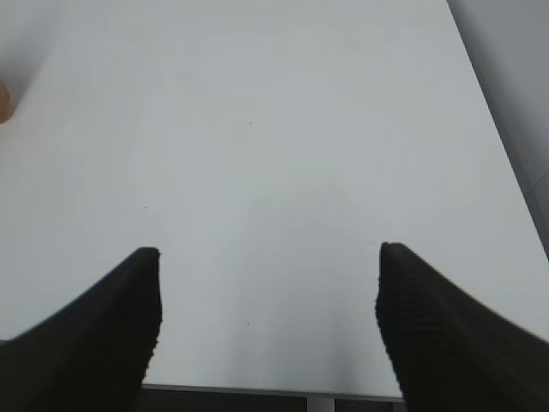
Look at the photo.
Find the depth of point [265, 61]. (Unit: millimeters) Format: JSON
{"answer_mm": 526}
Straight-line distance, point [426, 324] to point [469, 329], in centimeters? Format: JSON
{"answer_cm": 1.3}
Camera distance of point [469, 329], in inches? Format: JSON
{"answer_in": 3.1}
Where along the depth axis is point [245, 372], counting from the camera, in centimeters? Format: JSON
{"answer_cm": 30.7}
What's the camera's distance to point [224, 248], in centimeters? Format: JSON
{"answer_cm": 36.6}
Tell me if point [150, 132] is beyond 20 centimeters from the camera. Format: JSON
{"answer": true}
